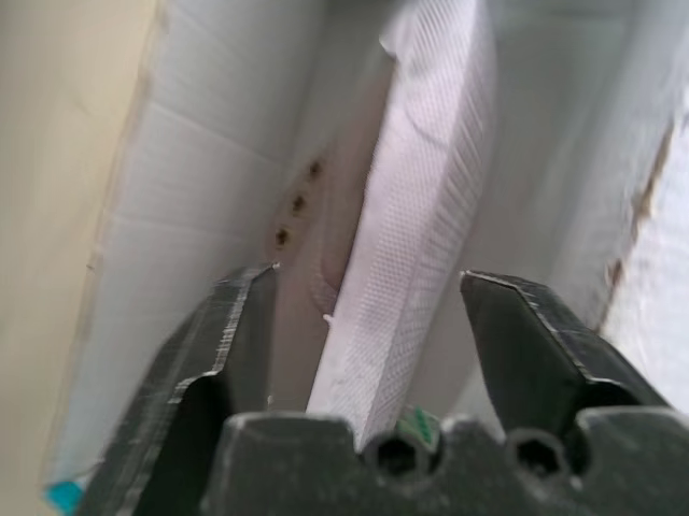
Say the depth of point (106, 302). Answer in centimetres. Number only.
15.4
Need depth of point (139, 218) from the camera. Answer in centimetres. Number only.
15.4
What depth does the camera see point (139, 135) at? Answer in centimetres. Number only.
14.2
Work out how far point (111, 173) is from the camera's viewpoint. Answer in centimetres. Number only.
13.9
